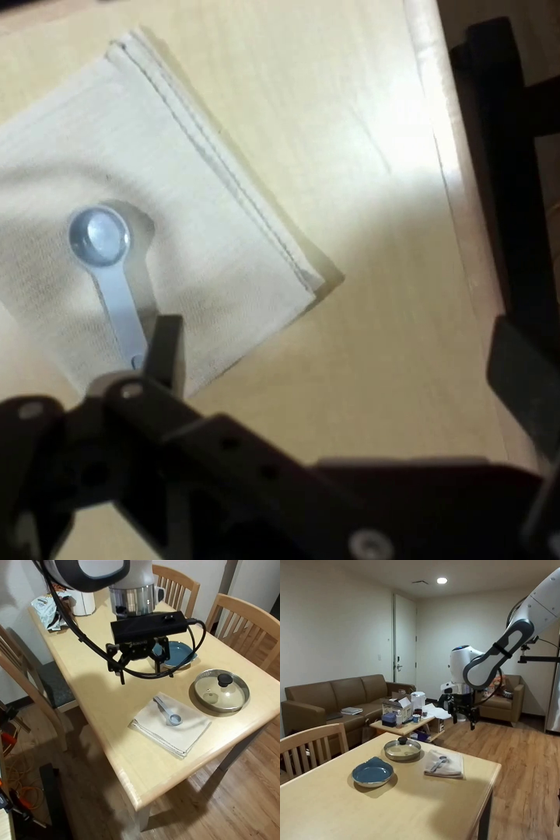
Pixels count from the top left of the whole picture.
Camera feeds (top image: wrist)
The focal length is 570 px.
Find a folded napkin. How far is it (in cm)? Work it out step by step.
Position in the image: (215, 263)
Opposite edges: (29, 108), (229, 366)
Span in pixels = sqrt((229 - 29)^2 + (366 - 108)^2) = 326 px
Real span: about 21.7 cm
Depth = focal length * real span / span in pixels = 570 * 21.7 / 326 = 37.9 cm
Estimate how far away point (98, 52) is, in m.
0.376
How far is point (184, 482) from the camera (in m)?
0.097
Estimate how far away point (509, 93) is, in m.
1.053
